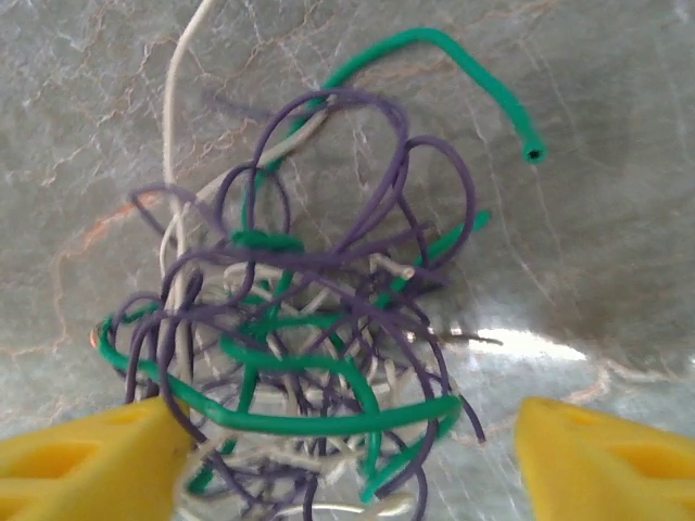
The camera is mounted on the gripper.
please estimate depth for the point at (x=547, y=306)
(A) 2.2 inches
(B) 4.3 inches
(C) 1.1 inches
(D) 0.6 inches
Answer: (B) 4.3 inches
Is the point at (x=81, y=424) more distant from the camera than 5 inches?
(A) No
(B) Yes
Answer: (A) No
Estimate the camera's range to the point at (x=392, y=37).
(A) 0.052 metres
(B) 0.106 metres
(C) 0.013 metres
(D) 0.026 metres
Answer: (B) 0.106 metres
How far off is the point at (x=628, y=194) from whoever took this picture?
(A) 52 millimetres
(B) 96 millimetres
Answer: (B) 96 millimetres
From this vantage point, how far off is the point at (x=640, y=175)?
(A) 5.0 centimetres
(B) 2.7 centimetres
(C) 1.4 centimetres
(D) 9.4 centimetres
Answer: (D) 9.4 centimetres
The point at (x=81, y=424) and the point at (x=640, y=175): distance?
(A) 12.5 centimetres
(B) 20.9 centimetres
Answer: (A) 12.5 centimetres
